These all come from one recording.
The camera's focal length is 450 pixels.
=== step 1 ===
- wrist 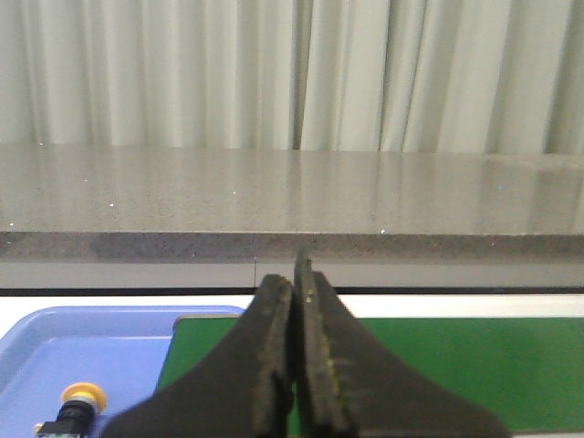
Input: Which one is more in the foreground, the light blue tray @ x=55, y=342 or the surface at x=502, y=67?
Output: the light blue tray @ x=55, y=342
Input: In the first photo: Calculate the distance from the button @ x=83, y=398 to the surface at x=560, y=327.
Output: approx. 450 millimetres
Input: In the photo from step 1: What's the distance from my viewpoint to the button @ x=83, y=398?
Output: approx. 389 millimetres
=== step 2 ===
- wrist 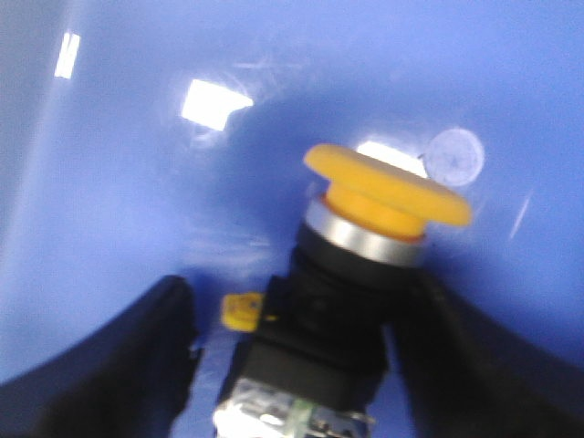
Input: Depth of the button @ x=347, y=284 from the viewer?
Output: approx. 96 millimetres
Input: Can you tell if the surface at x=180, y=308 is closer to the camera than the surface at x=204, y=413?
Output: yes
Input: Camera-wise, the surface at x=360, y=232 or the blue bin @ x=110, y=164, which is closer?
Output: the surface at x=360, y=232
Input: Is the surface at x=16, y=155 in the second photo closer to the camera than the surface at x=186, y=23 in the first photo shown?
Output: yes
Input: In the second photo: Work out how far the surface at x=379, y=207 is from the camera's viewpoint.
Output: approx. 94 millimetres
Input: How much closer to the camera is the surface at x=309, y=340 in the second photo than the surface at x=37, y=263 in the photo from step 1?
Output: 504 millimetres
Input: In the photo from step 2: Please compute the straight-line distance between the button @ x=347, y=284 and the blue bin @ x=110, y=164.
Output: approx. 74 millimetres
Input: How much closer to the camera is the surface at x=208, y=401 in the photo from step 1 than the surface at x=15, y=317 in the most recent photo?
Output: 65 millimetres
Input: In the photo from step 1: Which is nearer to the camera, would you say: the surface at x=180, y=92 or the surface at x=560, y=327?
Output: the surface at x=560, y=327
